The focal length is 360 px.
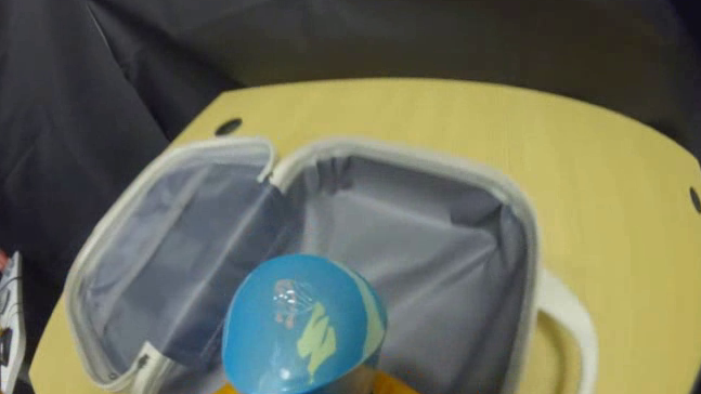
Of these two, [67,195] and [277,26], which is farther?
[67,195]

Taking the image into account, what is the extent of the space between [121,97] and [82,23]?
0.240 meters

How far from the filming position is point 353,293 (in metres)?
0.084

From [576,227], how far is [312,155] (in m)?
0.270

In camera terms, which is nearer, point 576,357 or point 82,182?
point 576,357

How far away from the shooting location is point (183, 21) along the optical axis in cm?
55.9

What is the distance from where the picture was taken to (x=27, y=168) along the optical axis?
712mm

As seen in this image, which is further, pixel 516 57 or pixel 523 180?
pixel 516 57

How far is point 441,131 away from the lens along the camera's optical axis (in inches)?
17.90

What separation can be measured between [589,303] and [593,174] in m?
0.175

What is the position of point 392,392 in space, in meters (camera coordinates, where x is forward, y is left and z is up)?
(0.110, -0.017, -0.078)

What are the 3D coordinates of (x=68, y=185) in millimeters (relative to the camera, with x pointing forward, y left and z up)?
(818, 822, 78)

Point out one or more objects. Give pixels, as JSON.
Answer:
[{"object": "suitcase", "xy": [414, 245]}]

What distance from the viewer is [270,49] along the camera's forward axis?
0.643 meters

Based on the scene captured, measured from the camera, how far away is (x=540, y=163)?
1.215 ft

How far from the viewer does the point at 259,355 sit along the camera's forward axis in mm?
70

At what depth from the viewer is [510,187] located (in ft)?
0.881

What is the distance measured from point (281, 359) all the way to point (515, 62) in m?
0.641
